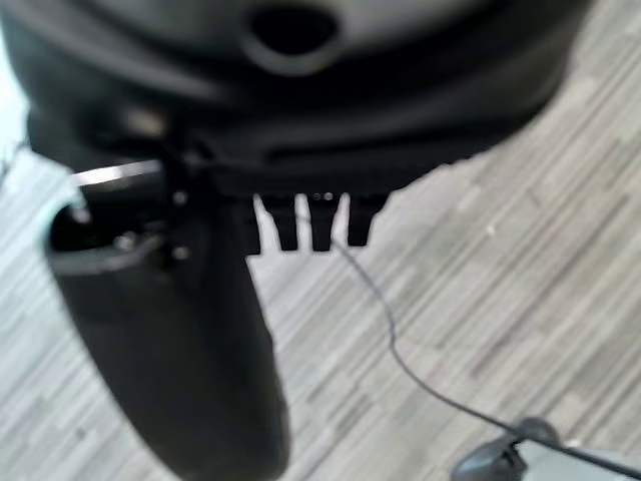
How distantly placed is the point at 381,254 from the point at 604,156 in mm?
525

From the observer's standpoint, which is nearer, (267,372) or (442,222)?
(267,372)

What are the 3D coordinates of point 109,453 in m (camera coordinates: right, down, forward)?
(-0.513, 0.499, 0.744)

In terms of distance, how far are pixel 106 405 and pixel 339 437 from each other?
61.6cm

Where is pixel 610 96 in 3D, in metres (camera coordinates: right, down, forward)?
(0.668, -0.353, 0.674)

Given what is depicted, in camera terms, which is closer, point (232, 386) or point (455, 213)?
point (232, 386)

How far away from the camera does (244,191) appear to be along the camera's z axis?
6.7cm

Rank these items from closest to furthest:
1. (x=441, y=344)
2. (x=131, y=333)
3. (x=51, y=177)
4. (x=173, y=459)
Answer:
1. (x=131, y=333)
2. (x=173, y=459)
3. (x=441, y=344)
4. (x=51, y=177)

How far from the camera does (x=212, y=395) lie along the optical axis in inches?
3.06

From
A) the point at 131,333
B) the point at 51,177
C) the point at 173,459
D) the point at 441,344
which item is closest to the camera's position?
the point at 131,333

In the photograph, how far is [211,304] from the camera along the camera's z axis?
0.070 m

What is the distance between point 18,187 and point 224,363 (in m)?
1.438

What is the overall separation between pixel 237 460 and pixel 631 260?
2.768 ft

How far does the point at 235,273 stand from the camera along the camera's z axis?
0.074 meters

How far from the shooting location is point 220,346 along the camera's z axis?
0.243 feet

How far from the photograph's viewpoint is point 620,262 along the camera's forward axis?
612 mm

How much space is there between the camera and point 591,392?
1.916 ft

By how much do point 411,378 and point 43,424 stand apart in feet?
3.375

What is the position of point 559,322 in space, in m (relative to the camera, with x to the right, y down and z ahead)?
(0.491, 0.144, 0.611)

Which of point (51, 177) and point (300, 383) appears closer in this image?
point (300, 383)

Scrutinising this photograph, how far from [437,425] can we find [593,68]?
87.9cm

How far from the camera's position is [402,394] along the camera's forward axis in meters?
0.614

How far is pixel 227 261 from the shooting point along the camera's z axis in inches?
2.84
